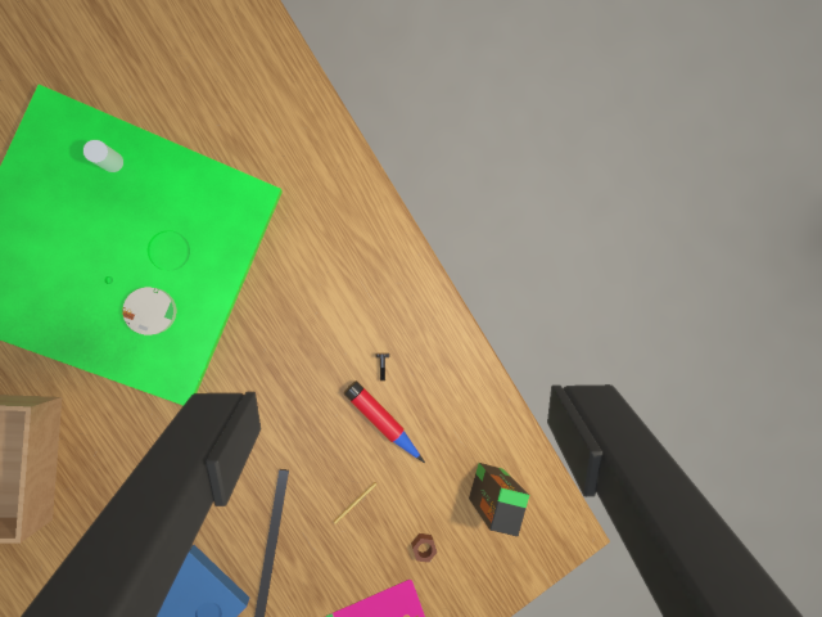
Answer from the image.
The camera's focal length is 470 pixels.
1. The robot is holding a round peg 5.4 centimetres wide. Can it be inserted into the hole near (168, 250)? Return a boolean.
False
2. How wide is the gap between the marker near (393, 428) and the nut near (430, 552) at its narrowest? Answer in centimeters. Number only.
6.4
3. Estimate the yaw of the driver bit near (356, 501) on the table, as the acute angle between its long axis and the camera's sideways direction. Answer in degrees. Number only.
42
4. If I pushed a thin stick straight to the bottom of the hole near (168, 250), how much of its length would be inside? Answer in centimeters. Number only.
0.4
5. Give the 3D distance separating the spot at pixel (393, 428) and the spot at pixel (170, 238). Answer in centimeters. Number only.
23.9
